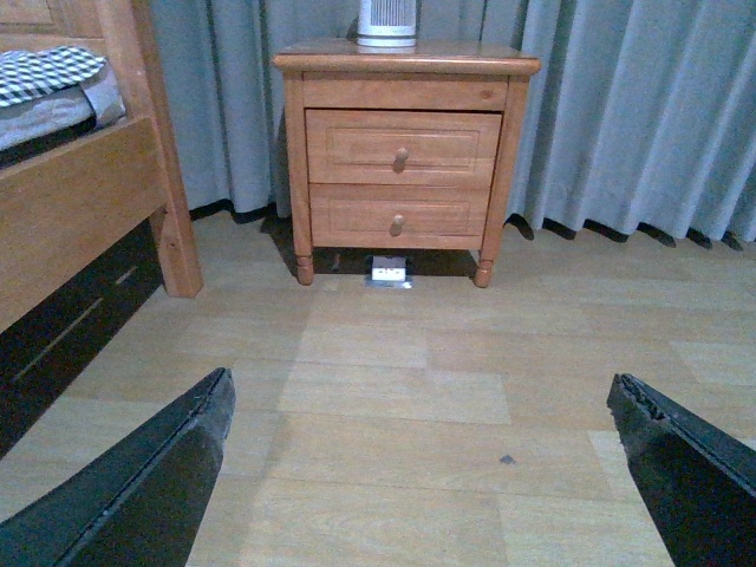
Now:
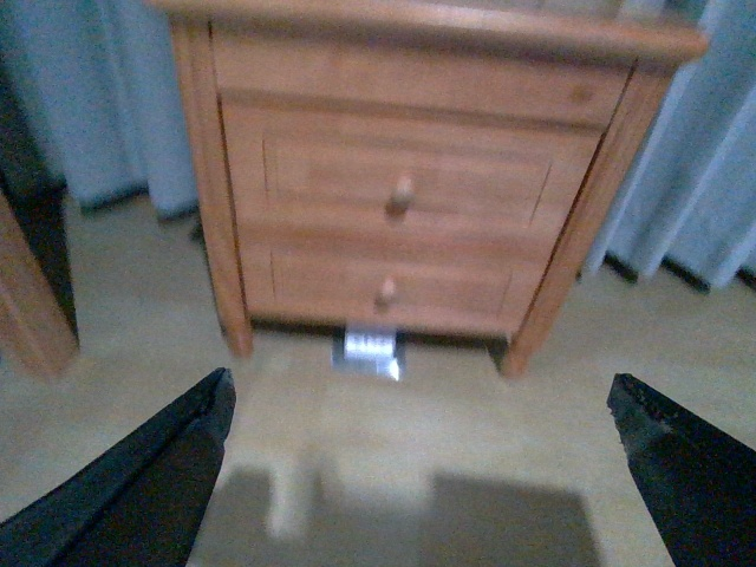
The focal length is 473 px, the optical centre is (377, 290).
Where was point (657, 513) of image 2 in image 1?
on the gripper
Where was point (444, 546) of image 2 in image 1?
out of view
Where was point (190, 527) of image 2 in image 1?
on the gripper
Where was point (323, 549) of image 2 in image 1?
out of view
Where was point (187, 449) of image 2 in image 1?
on the gripper
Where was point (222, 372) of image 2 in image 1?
on the gripper
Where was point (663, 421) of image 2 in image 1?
on the gripper
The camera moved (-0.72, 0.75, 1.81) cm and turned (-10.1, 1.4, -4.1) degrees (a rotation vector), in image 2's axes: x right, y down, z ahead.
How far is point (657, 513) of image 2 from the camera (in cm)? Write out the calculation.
Same point in image 1: it moves with the camera, so can't triangulate
Estimated depth ≈ 8.8 cm
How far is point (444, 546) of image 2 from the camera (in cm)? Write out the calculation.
Same point in image 1: out of view, so can't triangulate
Estimated depth ≈ 54.6 cm
